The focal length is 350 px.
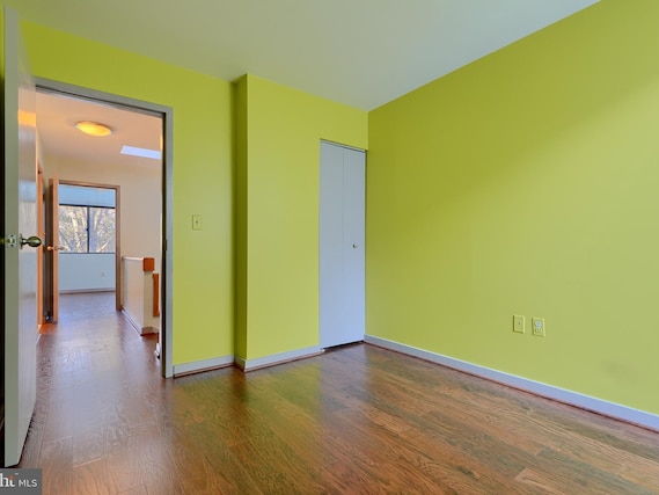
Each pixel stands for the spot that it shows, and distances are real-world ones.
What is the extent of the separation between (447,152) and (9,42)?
8.72 feet

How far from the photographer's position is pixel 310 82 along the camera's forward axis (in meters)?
2.97

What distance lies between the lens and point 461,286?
9.00 ft

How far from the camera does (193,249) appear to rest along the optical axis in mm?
2763

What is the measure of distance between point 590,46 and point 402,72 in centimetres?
123

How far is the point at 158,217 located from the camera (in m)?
6.10

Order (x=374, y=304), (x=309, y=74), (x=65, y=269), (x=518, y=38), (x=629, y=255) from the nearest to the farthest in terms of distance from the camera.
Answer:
(x=629, y=255), (x=518, y=38), (x=309, y=74), (x=374, y=304), (x=65, y=269)

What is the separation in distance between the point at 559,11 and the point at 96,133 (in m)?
4.42

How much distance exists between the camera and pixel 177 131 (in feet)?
8.81

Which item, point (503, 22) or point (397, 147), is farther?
point (397, 147)

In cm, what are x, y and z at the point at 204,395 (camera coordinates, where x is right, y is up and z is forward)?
(-81, -96, 229)

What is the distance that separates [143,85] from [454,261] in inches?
106

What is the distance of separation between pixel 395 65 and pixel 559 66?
110 centimetres

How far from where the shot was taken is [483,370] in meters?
2.60

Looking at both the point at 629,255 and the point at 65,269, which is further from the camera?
the point at 65,269

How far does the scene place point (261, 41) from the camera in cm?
237

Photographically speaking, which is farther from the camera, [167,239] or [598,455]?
[167,239]

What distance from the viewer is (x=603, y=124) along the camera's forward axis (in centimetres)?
203

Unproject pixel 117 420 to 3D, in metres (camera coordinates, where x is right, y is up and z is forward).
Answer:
(-1.17, -0.95, 1.95)

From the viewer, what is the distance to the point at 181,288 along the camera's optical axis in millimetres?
2703

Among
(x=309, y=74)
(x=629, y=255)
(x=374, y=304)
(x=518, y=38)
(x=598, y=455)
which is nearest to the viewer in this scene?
(x=598, y=455)

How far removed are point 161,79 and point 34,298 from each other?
67.8 inches

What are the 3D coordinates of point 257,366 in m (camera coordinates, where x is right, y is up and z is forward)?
(-0.58, -0.96, 2.84)
